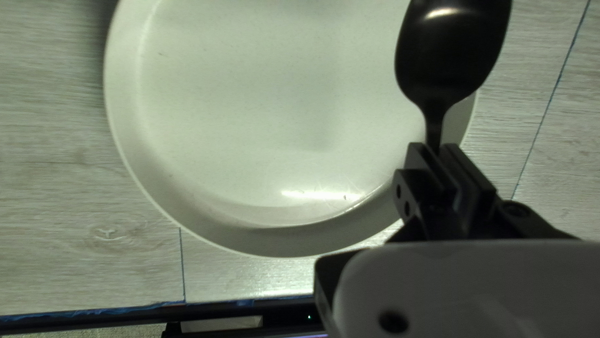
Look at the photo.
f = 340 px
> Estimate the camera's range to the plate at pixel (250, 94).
The plate at pixel (250, 94) appears at a camera distance of 241 mm.
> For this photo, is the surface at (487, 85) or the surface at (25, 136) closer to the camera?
Comparing the surface at (487, 85) and the surface at (25, 136), the smaller distance from the camera belongs to the surface at (25, 136).
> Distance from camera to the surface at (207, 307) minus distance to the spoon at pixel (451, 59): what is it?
The surface at (207, 307) is more remote from the camera than the spoon at pixel (451, 59) by 176 mm.
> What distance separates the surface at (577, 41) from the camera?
The camera's distance to the surface at (577, 41) comes out to 277 mm.
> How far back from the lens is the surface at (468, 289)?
In this image, the depth of the surface at (468, 289) is roughly 70 mm.
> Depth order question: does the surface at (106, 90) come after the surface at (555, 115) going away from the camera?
no
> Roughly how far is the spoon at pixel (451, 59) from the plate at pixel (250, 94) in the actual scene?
From the spoon at pixel (451, 59) to the plate at pixel (250, 94) it is 141 mm.
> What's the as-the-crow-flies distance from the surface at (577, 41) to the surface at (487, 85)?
A string stretched from the surface at (577, 41) to the surface at (487, 85) would measure 84 mm.
